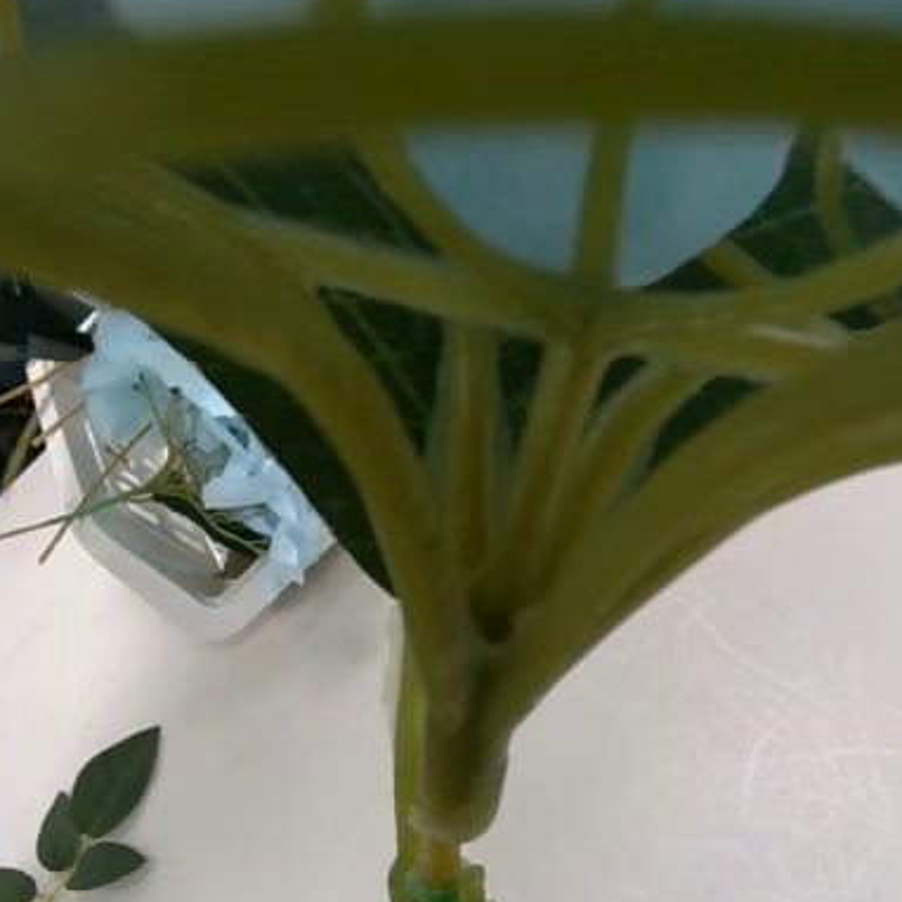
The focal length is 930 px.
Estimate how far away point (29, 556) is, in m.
0.805
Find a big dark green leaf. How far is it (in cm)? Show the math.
Position in the image: (112, 785)
Opposite edges: (76, 821), (160, 738)
Size in pixels = √((160 − 76)² + (821 − 738)²) = 118 px
True size ≈ 7.0 cm
Distance from the camera = focal length × true size ÷ size in pixels = 930 × 7.0 ÷ 118 = 55.2 cm
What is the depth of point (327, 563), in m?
0.574
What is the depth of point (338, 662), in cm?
52.5
